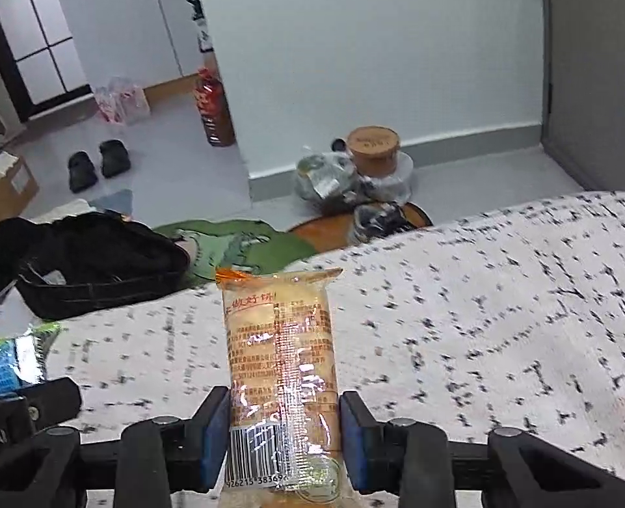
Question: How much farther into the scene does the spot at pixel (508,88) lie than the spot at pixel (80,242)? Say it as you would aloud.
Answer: twenty-nine centimetres

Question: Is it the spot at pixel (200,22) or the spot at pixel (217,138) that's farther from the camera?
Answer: the spot at pixel (217,138)

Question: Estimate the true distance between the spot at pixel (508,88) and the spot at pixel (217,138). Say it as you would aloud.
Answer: one hundred one centimetres

